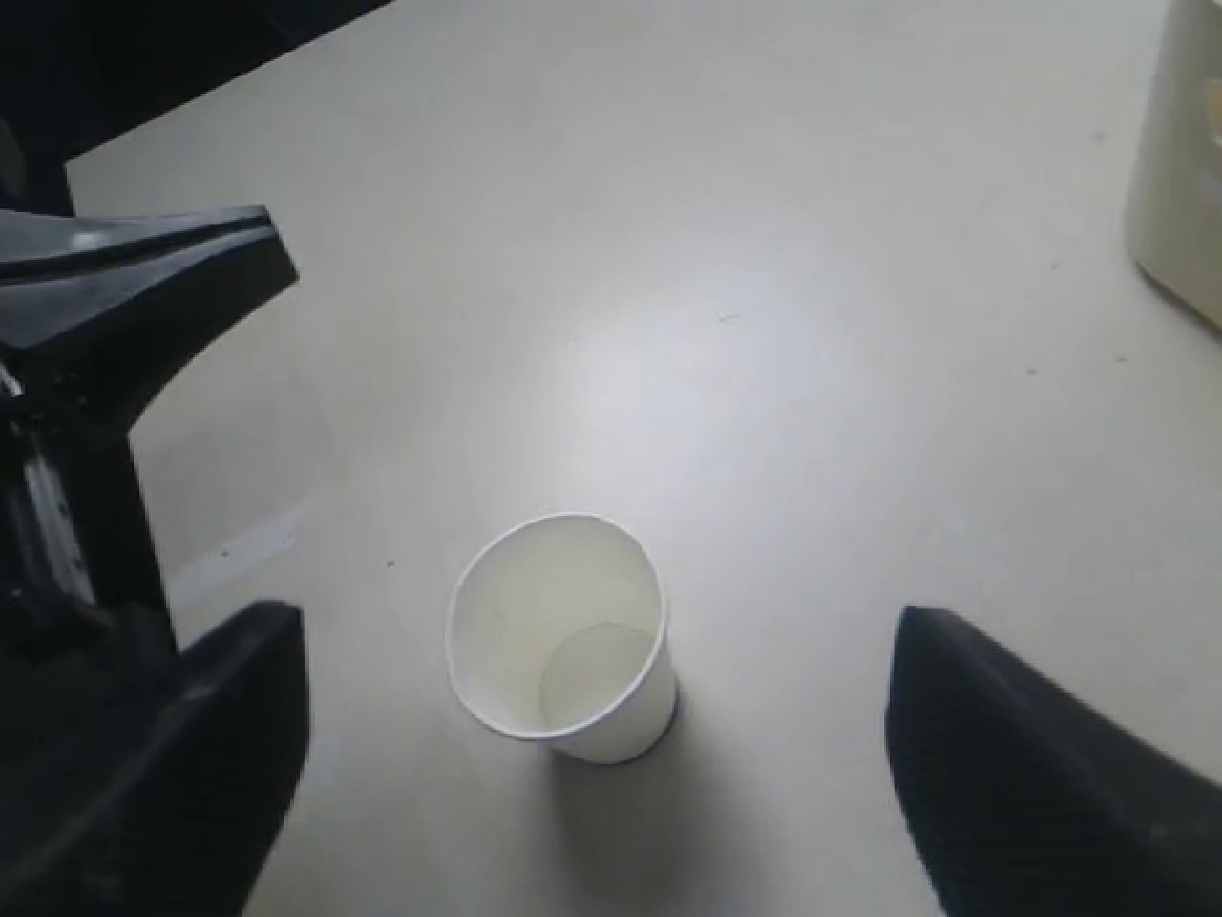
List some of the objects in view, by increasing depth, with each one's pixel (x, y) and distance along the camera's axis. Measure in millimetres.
white cup: [556, 635], 369 mm
beige container: [1175, 205], 372 mm

